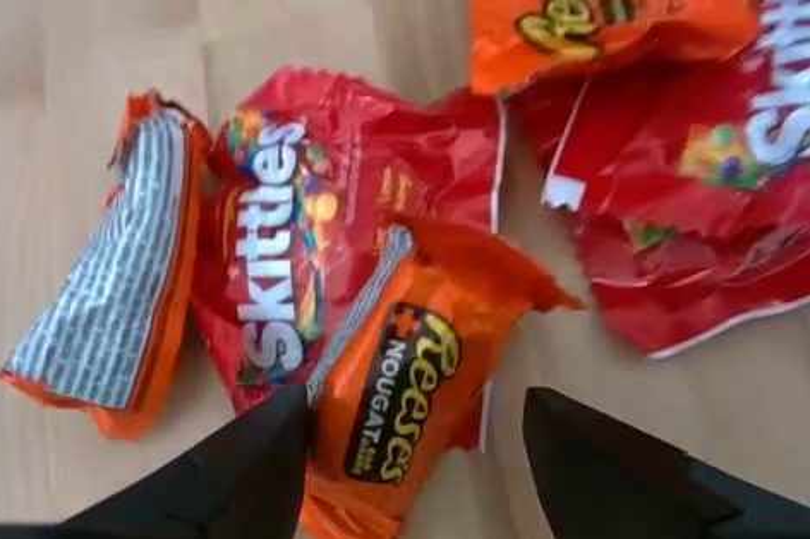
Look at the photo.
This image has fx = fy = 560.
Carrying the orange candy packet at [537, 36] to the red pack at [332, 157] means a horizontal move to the left in the frame.
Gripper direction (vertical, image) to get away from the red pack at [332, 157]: down.
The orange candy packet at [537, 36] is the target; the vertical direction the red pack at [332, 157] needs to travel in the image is up.
